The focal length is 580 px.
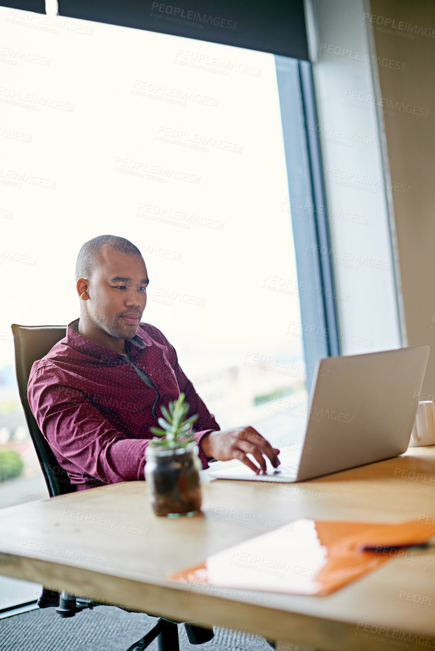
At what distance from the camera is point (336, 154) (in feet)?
10.8

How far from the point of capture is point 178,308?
273 centimetres

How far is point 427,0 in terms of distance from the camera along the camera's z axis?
10.9 feet

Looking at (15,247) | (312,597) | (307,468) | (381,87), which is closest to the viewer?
(312,597)

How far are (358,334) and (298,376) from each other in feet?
1.39

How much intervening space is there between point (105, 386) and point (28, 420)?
0.25m

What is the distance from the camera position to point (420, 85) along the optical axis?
10.6 ft

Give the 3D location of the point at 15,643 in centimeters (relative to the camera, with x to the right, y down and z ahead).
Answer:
(-72, 114, 207)

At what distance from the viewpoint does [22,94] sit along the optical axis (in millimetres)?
2342

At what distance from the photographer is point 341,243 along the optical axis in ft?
10.9

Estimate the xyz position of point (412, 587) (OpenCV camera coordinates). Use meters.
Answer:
(0.20, 0.27, 0.59)

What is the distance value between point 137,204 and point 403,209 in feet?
4.78

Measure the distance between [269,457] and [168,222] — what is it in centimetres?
176

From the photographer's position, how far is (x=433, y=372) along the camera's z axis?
10.2ft

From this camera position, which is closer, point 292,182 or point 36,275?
point 36,275

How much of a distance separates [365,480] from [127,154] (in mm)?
1964

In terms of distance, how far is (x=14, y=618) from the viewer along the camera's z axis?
7.52 feet

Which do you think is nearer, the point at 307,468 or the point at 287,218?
the point at 307,468

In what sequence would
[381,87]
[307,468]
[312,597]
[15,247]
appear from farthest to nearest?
[381,87] → [15,247] → [307,468] → [312,597]

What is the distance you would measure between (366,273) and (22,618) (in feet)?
7.69

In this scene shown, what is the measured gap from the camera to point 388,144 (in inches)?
122

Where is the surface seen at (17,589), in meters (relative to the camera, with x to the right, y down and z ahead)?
(-0.81, 1.07, 2.35)

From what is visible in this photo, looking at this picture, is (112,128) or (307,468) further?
(112,128)
